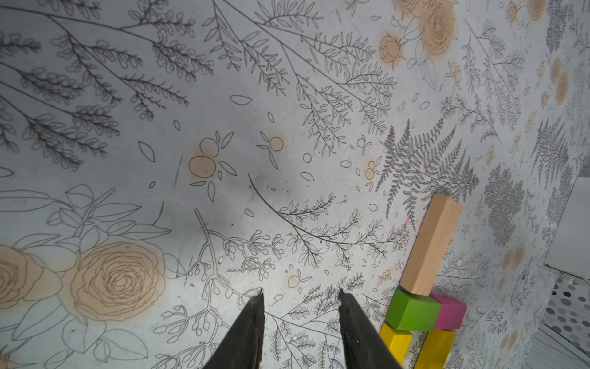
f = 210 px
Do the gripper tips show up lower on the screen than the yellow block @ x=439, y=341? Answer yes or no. No.
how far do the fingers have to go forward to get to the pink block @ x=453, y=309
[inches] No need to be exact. 3 inches.
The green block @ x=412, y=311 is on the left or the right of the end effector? Right.
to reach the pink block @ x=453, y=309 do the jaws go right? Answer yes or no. Yes.
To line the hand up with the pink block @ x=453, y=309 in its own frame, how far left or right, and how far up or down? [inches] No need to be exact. 7 inches to the right, then 5 inches down.
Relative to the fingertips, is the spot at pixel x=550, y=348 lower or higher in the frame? Lower.
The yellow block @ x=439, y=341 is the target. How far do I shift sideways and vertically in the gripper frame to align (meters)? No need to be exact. 0.16 meters to the right, then 0.16 meters down.
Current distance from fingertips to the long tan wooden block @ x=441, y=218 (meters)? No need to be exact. 0.16 meters.
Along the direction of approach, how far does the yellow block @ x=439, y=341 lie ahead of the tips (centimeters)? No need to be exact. 7 centimeters.
